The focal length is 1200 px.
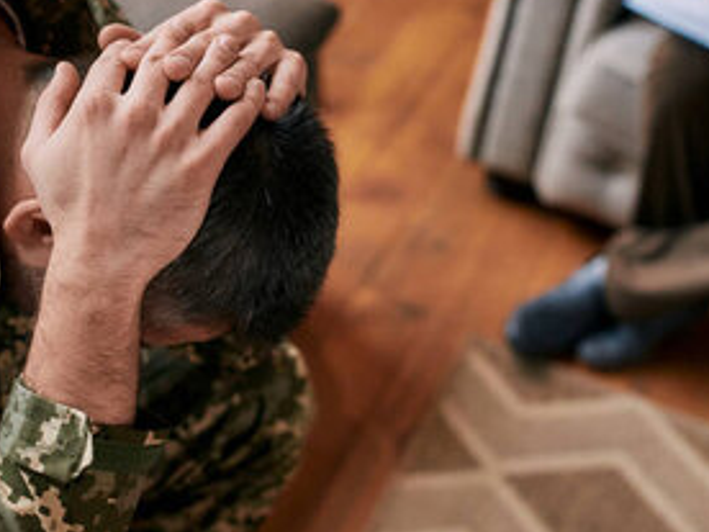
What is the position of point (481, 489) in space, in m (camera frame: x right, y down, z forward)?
(0.18, 0.31, 1.72)

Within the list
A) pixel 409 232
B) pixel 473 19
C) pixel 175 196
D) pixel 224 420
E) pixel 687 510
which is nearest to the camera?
pixel 175 196

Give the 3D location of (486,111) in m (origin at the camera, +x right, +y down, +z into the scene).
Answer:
(0.23, -0.27, 2.08)

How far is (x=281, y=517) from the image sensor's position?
1637 millimetres

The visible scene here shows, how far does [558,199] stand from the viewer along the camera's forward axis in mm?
2057

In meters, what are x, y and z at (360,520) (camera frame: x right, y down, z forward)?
(0.01, 0.34, 1.65)

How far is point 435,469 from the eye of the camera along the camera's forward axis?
1.73m

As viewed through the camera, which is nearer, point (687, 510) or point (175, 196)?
point (175, 196)

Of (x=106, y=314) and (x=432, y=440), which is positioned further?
(x=432, y=440)

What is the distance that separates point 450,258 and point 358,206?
19cm

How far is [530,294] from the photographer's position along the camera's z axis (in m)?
2.03

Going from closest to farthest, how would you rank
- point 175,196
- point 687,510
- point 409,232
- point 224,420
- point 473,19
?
1. point 175,196
2. point 224,420
3. point 687,510
4. point 409,232
5. point 473,19

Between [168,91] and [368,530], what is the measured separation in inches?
36.8

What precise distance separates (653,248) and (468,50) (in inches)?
34.4

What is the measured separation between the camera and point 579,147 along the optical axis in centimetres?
197

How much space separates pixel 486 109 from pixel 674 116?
16.3 inches

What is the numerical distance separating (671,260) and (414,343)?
1.36ft

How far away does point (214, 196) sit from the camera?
0.86 meters

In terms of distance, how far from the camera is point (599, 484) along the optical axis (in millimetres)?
1756

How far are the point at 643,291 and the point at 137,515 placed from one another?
2.97 ft

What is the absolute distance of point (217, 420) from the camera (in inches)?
48.8

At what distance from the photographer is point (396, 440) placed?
1765mm

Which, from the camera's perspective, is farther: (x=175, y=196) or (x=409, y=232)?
(x=409, y=232)
